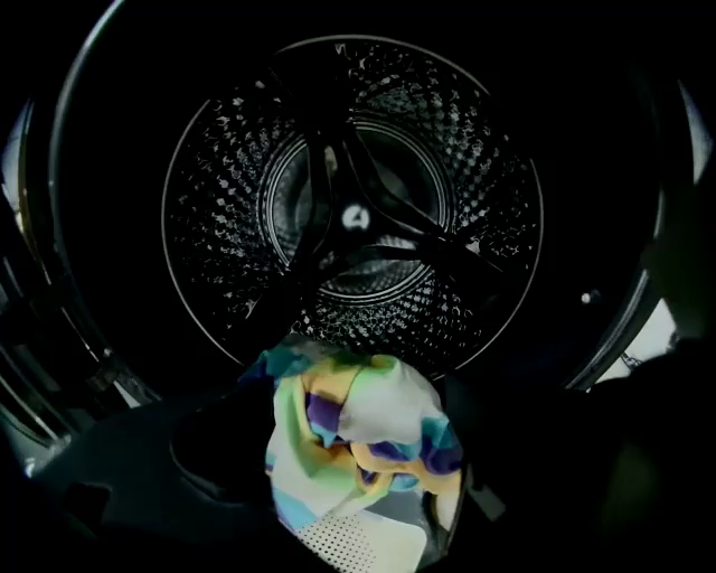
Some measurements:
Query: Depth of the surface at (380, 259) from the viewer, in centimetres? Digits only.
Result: 49.0
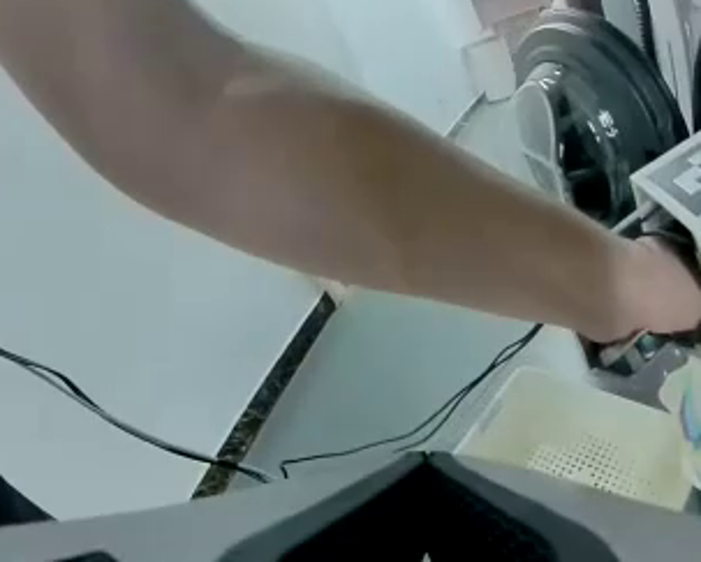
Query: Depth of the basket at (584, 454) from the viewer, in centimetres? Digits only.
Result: 52.8
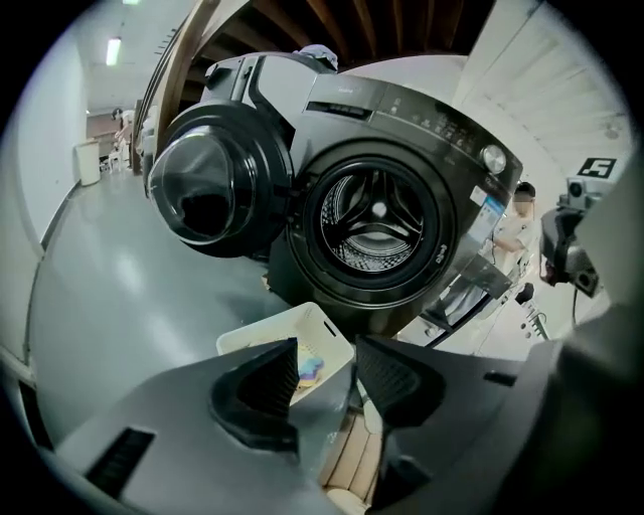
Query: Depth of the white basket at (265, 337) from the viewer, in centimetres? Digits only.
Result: 48.1
